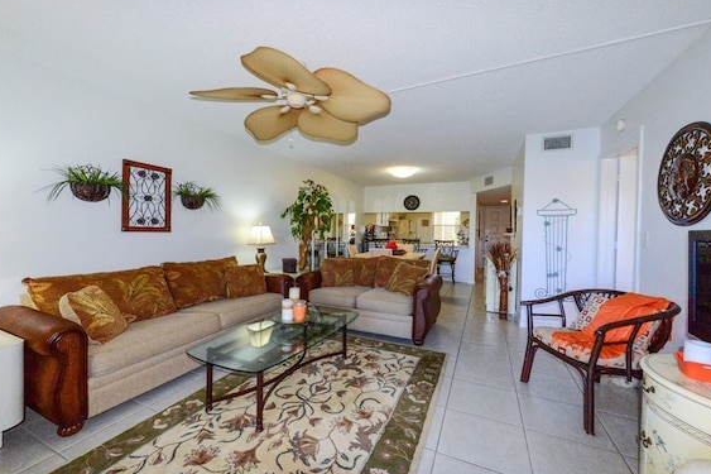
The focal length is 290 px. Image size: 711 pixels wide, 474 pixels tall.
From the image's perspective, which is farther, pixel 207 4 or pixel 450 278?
pixel 450 278

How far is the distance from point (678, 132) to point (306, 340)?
3119mm

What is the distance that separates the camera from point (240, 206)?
4203mm

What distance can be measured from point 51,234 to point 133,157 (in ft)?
3.25

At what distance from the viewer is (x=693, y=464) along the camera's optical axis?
959 millimetres

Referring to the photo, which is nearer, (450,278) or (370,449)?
(370,449)

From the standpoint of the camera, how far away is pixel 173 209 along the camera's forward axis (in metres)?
3.32

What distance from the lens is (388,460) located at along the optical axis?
5.37ft

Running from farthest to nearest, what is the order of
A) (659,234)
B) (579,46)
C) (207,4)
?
(659,234) > (579,46) > (207,4)

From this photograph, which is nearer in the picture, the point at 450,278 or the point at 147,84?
the point at 147,84

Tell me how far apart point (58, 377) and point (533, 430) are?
286 centimetres

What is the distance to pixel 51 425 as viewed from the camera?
1.81 meters

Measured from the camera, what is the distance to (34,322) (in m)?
1.72

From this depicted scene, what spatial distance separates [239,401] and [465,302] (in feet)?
14.0

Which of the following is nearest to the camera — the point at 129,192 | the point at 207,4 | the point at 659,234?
the point at 207,4

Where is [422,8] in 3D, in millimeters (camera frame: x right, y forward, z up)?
(372, 1626, 1292)

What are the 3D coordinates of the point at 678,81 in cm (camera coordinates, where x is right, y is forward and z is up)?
(236, 221, 115)

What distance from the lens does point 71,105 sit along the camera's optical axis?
2.40 metres

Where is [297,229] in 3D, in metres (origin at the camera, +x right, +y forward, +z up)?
(-1.00, 4.95, 0.14)

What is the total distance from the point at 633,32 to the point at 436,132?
203 cm

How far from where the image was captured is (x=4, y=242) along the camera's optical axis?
2.10 m

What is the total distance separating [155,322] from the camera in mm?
2370

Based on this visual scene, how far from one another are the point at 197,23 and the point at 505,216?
31.4 ft
